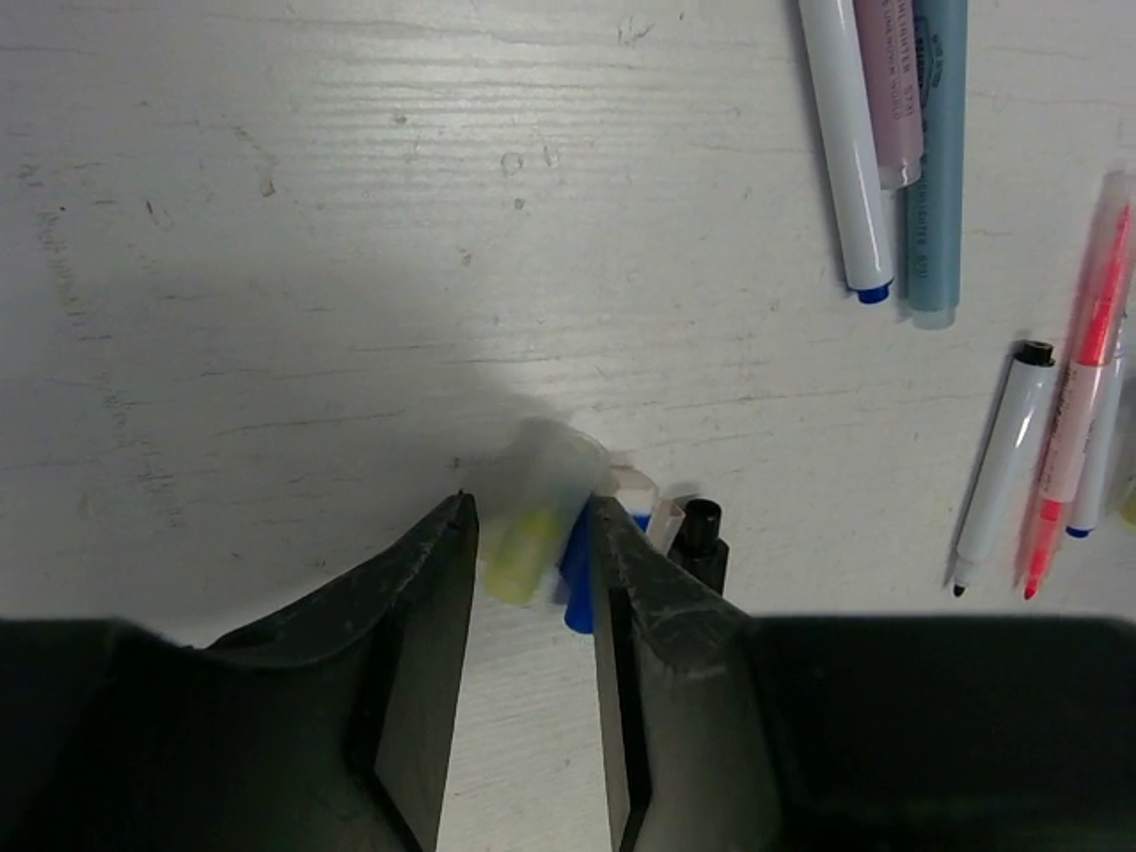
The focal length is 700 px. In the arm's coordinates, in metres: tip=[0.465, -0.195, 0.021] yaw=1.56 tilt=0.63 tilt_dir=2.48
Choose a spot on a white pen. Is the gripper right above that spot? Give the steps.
White pen: at (842, 87)
Going straight down, the gripper lands at: (523, 502)
Gap right in the picture ≈ 0.067 m
Gap up in the picture ≈ 0.083 m
Picture right, in the arm's axes = (cos(yaw), sin(yaw)) = (cos(1.56), sin(1.56)) = (0.011, 1.000)
Picture up, in the arm's axes = (-sin(yaw), cos(yaw)) = (-1.000, 0.011)
Move = gap right * picture right + gap up * picture up = 0.067 * (0.011, 1.000) + 0.083 * (-1.000, 0.011) = (-0.082, 0.068) m
Target = tip + move = (0.465, -0.195) + (-0.082, 0.068) = (0.383, -0.127) m
Length of the move = sqrt((-0.082)^2 + 0.068^2) = 0.107 m
Lined up (within 0.02 m)? 0.107 >= 0.02, so no
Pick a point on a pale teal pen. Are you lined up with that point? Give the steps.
Pale teal pen: at (945, 105)
Going straight down, the gripper lands at: (523, 502)
Gap right in the picture ≈ 0.092 m
Gap up in the picture ≈ 0.079 m
Picture right, in the arm's axes = (cos(yaw), sin(yaw)) = (cos(1.56), sin(1.56)) = (0.011, 1.000)
Picture up, in the arm's axes = (-sin(yaw), cos(yaw)) = (-1.000, 0.011)
Move = gap right * picture right + gap up * picture up = 0.092 * (0.011, 1.000) + 0.079 * (-1.000, 0.011) = (-0.078, 0.093) m
Target = tip + move = (0.465, -0.195) + (-0.078, 0.093) = (0.387, -0.102) m
Length of the move = sqrt((-0.078)^2 + 0.093^2) = 0.121 m
Lined up (within 0.02 m)? 0.121 >= 0.02, so no
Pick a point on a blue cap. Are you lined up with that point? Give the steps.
Blue cap: at (870, 297)
Going straight down, the gripper lands at: (523, 502)
Gap right in the picture ≈ 0.085 m
Gap up in the picture ≈ 0.039 m
Picture right, in the arm's axes = (cos(yaw), sin(yaw)) = (cos(1.56), sin(1.56)) = (0.011, 1.000)
Picture up, in the arm's axes = (-sin(yaw), cos(yaw)) = (-1.000, 0.011)
Move = gap right * picture right + gap up * picture up = 0.085 * (0.011, 1.000) + 0.039 * (-1.000, 0.011) = (-0.038, 0.085) m
Target = tip + move = (0.465, -0.195) + (-0.038, 0.085) = (0.427, -0.110) m
Length of the move = sqrt((-0.038)^2 + 0.085^2) = 0.093 m
Lined up (within 0.02 m)? 0.093 >= 0.02, so no
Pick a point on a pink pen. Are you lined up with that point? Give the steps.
Pink pen: at (900, 96)
Going straight down, the gripper lands at: (523, 502)
Gap right in the picture ≈ 0.080 m
Gap up in the picture ≈ 0.081 m
Picture right, in the arm's axes = (cos(yaw), sin(yaw)) = (cos(1.56), sin(1.56)) = (0.011, 1.000)
Picture up, in the arm's axes = (-sin(yaw), cos(yaw)) = (-1.000, 0.011)
Move = gap right * picture right + gap up * picture up = 0.080 * (0.011, 1.000) + 0.081 * (-1.000, 0.011) = (-0.080, 0.081) m
Target = tip + move = (0.465, -0.195) + (-0.080, 0.081) = (0.385, -0.114) m
Length of the move = sqrt((-0.080)^2 + 0.081^2) = 0.114 m
Lined up (within 0.02 m)? 0.114 >= 0.02, so no
